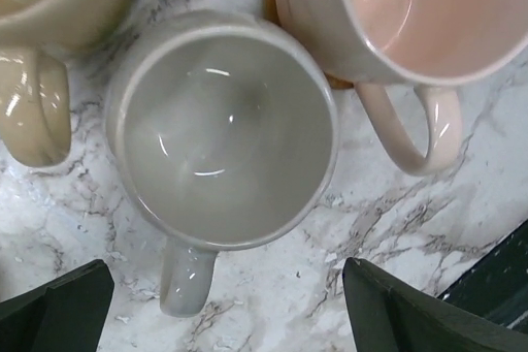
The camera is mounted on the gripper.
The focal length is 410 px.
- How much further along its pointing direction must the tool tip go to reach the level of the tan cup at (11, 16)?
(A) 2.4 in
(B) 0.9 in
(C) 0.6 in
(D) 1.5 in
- (D) 1.5 in
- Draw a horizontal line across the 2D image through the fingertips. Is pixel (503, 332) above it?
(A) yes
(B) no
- (B) no
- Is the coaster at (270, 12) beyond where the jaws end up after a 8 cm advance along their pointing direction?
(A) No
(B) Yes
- (B) Yes
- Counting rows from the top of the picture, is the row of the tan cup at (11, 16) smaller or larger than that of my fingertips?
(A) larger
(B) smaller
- (B) smaller
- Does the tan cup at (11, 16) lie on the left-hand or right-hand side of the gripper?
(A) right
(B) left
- (B) left
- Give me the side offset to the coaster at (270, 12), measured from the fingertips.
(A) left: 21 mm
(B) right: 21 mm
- (B) right: 21 mm
